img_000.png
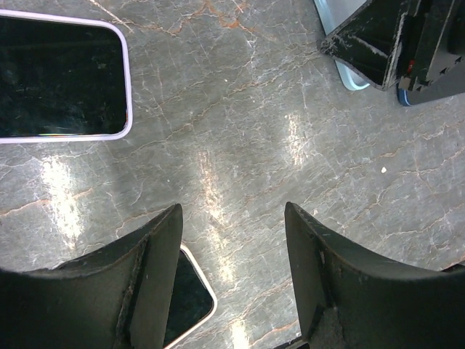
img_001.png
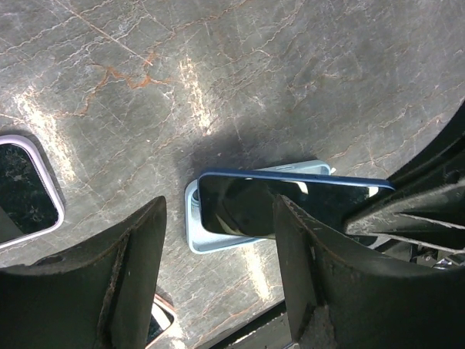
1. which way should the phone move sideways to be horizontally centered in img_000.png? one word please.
right
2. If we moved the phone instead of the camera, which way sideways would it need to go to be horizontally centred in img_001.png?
right
